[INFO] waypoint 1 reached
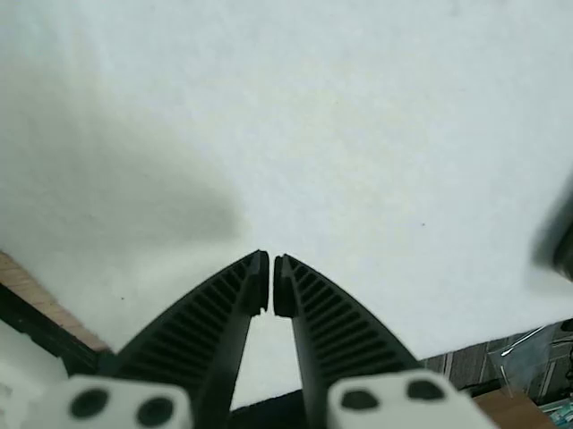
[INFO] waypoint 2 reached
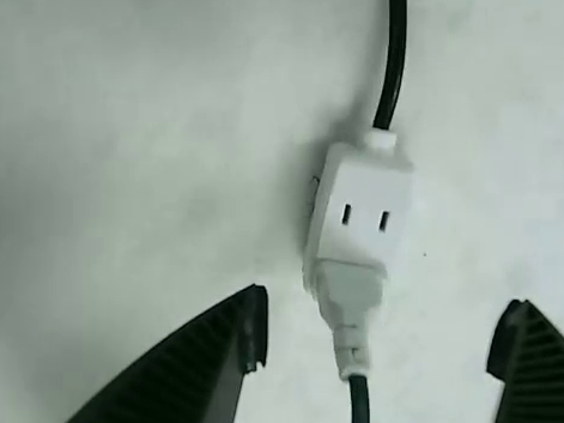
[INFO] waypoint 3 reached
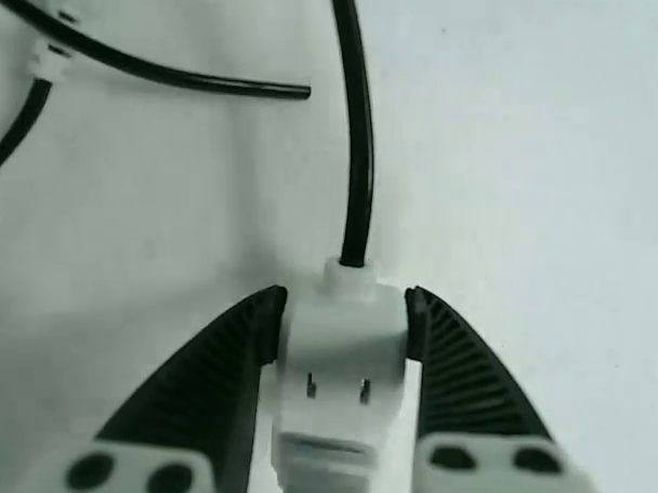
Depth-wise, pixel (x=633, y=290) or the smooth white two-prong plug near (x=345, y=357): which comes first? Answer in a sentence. The smooth white two-prong plug near (x=345, y=357) is in front.
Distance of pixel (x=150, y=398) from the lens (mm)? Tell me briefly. Close to 91 millimeters.
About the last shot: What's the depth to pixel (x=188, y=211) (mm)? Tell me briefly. Maybe 142 millimeters.
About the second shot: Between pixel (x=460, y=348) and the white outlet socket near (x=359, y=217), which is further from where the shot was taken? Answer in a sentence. Pixel (x=460, y=348), it's more distant.
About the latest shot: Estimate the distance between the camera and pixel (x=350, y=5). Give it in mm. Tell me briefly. Around 110 millimeters.
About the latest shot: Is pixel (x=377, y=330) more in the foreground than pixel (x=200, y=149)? Yes.
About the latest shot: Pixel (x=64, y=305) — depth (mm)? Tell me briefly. Looks like 140 millimeters.
